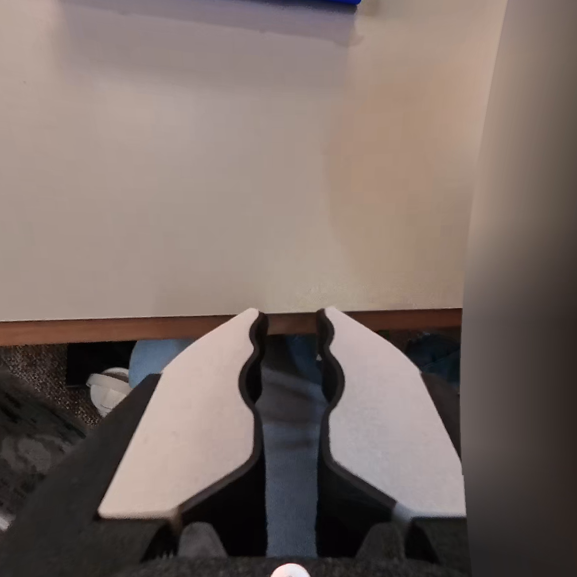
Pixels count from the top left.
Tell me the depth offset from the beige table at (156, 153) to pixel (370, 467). -12.4 cm
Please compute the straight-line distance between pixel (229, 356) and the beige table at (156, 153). 13.2 cm
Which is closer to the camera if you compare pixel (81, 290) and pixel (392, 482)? pixel (392, 482)
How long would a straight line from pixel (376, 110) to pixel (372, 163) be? 4.2 cm
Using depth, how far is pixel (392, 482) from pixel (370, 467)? 0.5 cm
